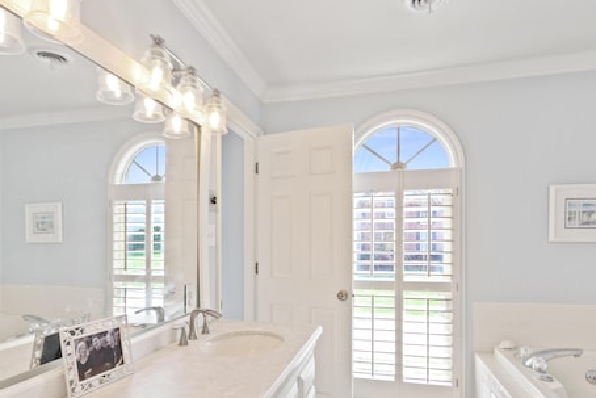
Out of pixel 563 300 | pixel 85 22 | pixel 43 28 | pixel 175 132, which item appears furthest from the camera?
pixel 563 300

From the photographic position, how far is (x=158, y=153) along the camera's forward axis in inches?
59.3

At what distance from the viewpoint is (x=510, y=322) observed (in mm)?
2344

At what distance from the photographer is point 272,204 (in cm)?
252

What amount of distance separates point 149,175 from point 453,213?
77.4 inches

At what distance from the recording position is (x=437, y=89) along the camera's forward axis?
2.60m

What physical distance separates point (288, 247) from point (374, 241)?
0.63 metres

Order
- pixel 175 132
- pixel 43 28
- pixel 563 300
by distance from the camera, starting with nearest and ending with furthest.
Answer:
1. pixel 43 28
2. pixel 175 132
3. pixel 563 300

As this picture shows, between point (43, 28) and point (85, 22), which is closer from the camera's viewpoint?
point (43, 28)

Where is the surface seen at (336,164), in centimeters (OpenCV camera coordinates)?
(25, -22, 237)

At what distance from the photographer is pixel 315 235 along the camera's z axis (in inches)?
94.2

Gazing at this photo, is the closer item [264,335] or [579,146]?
[264,335]

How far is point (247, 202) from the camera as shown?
256cm

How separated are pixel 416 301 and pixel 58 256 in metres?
2.17

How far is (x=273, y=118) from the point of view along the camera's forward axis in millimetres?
2827

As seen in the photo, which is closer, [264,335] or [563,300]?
[264,335]

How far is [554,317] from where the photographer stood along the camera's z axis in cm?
229

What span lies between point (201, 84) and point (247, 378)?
136 centimetres

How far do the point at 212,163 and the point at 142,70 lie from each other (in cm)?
74

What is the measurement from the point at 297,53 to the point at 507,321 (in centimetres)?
221

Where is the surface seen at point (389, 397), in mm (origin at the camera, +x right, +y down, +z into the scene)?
(643, 1405, 2449)

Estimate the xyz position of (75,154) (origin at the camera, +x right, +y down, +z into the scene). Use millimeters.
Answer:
(-716, -140, 1148)

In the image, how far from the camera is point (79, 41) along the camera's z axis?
1.08 meters
